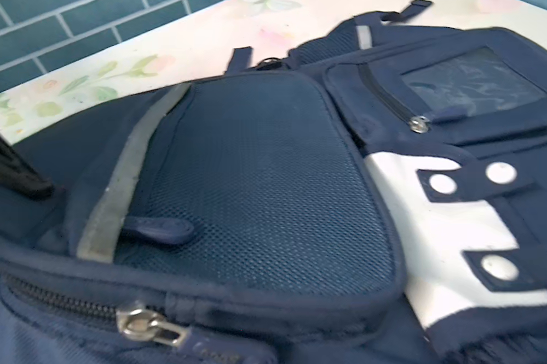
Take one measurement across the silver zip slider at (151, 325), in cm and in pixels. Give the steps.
Physical span ~ 2.3 cm
Edge pixels: (117, 320), (189, 331)
Span in pixels = sqrt((189 - 117)**2 + (331 - 320)**2) = 73 px
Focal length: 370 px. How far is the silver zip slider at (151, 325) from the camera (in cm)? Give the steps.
Depth = focal length * physical span / span in pixels = 370 * 2.3 / 73 = 11.7 cm
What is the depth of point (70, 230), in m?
0.129
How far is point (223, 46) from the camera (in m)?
0.505
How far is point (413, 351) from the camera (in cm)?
13.9
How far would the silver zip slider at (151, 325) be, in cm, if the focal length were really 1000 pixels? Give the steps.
Depth = focal length * physical span / span in pixels = 1000 * 2.3 / 73 = 31.5 cm
